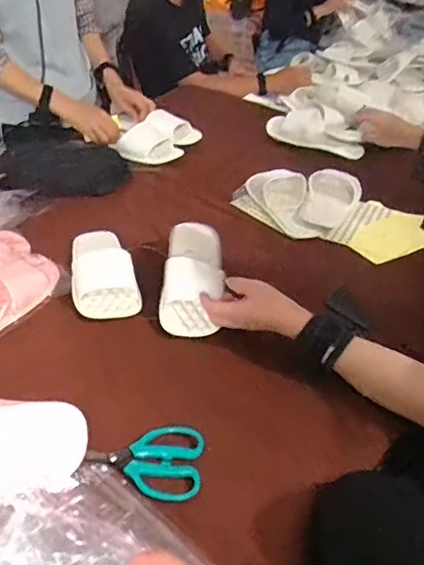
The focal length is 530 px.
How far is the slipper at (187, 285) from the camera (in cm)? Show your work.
Opposite edges: (201, 223), (186, 337)
Real span across the line of sight: about 17.8 cm
Span in pixels = sqrt((201 - 186)^2 + (337 - 223)^2) = 115 px
Depth = focal length * real span / span in pixels = 530 * 17.8 / 115 = 82.0 cm
